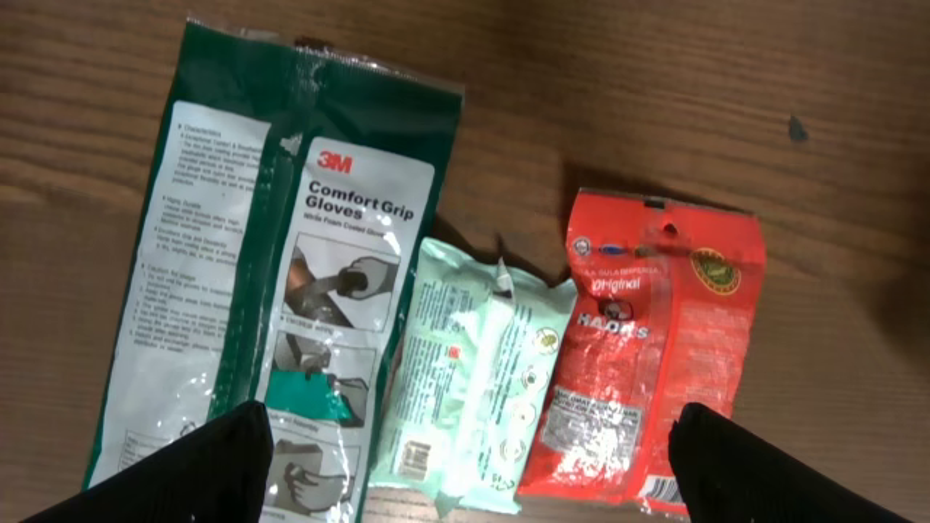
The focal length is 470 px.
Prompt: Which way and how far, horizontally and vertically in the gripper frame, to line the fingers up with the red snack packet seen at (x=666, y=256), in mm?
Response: Right 98 mm / down 28 mm

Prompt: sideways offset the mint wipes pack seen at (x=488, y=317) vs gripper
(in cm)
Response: Right 1.0 cm

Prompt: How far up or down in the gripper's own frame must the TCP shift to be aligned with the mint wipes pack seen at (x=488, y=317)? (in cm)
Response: Down 5.0 cm

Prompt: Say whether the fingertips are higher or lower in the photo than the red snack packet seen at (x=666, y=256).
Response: Lower

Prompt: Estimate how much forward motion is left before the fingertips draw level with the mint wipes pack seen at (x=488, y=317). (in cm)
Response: About 11.8 cm

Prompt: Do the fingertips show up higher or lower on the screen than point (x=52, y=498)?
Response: Higher

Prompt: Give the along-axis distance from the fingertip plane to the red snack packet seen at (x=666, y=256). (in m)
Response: About 0.140 m

